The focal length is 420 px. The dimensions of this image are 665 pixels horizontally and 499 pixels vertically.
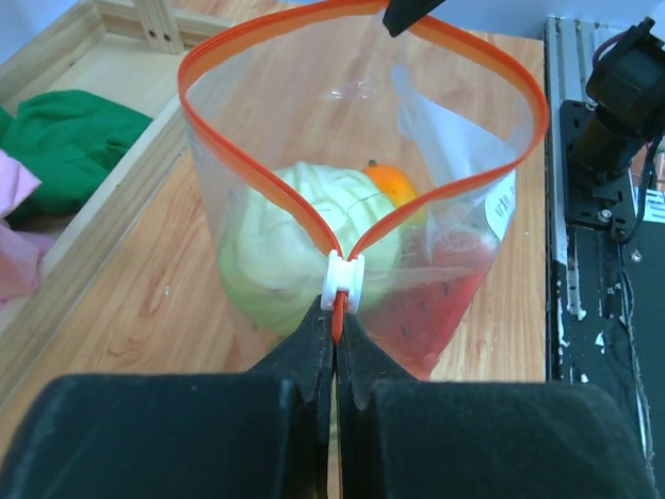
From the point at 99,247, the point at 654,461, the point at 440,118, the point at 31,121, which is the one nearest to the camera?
the point at 440,118

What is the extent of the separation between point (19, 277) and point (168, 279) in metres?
0.12

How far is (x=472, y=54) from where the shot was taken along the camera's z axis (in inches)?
7.96

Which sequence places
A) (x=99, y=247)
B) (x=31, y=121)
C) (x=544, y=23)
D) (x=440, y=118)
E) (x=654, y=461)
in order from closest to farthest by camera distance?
(x=440, y=118)
(x=654, y=461)
(x=99, y=247)
(x=31, y=121)
(x=544, y=23)

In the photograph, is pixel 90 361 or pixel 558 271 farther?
pixel 558 271

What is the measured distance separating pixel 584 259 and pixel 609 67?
0.597 ft

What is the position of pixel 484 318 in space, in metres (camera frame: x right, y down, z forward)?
(0.141, 0.064, 0.383)

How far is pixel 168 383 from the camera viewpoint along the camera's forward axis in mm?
34

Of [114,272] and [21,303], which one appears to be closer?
[21,303]

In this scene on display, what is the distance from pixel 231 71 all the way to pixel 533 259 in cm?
34.8

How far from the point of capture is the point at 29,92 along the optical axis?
51.7 centimetres

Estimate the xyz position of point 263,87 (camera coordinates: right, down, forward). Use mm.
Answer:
(-35, -82, 213)

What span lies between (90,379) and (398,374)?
6.0 cm

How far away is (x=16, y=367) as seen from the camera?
339 millimetres

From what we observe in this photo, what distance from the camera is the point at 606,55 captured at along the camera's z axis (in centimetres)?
38.3

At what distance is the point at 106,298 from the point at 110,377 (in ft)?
1.33

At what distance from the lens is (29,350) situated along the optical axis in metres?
0.35

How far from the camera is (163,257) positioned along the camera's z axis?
41.4 cm

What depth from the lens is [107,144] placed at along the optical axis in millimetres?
417

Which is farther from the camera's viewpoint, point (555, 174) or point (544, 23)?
point (544, 23)

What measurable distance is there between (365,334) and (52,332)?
36.8 centimetres

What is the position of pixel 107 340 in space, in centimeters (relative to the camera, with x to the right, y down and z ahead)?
(-20.1, 8.1, 36.8)

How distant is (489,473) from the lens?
29 millimetres
